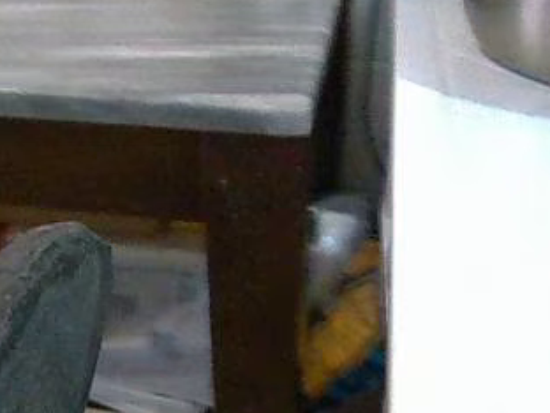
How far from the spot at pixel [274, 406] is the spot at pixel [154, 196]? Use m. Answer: 0.197
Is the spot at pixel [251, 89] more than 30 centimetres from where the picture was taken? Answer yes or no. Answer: yes
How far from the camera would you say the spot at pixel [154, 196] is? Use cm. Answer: 45.0
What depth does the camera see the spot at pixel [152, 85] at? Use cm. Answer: 39.9
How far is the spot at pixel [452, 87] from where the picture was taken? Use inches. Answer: 16.7
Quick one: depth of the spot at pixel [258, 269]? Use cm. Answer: 47.0
